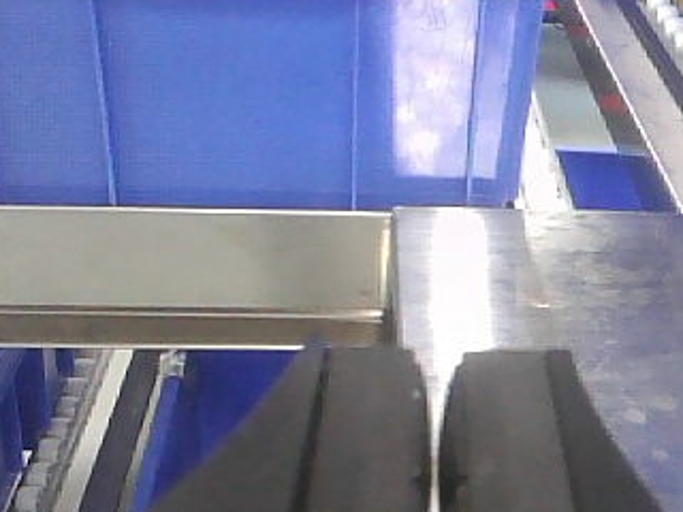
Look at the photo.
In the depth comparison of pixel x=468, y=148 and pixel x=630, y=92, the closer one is pixel x=468, y=148.
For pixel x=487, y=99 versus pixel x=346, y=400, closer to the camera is pixel x=346, y=400.
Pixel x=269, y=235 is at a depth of 60.9 cm.
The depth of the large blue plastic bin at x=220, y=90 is 56.8 cm.
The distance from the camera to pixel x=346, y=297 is 63.7 cm.
